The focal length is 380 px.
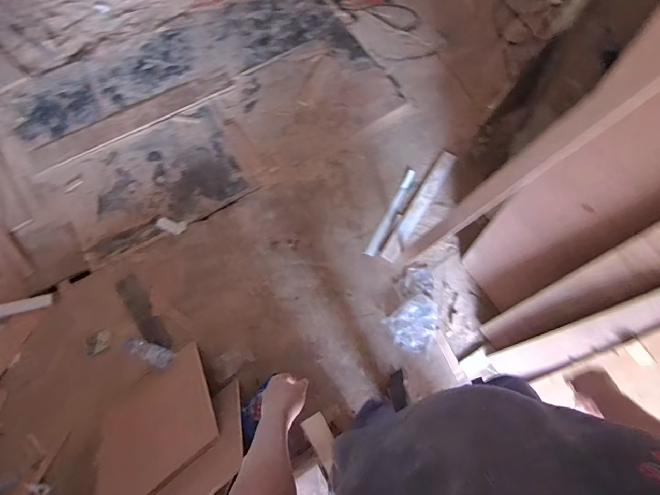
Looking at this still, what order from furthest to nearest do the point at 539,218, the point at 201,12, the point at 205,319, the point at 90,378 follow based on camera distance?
the point at 201,12, the point at 90,378, the point at 205,319, the point at 539,218

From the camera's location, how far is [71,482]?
1.38m

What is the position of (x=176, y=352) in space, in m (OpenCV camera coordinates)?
(-0.591, 0.411, 1.568)

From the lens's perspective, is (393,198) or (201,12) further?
(201,12)

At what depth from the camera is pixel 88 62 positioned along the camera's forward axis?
7.194 ft

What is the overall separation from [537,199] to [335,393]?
1.01m

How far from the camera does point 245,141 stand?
6.138 feet

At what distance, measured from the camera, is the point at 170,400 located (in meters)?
1.44

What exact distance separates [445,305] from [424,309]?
0.09 m

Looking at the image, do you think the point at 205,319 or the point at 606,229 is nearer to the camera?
the point at 606,229

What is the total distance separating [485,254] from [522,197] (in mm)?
362

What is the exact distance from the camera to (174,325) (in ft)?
5.36

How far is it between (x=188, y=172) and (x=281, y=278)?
27.37 inches

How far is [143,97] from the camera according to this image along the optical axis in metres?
2.10

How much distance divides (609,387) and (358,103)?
1.69m

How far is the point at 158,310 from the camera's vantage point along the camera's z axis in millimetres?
1663

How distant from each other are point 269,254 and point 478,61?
1483 mm

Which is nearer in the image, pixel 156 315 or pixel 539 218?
pixel 539 218

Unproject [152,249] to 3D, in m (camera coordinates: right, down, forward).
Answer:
(-0.771, 0.010, 1.780)

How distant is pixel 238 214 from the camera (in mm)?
1792

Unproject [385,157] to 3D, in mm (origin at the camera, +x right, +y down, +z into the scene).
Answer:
(271, -431, 1796)

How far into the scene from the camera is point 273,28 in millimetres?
2216

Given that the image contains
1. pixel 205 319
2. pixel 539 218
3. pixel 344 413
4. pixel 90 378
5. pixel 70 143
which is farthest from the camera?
pixel 70 143
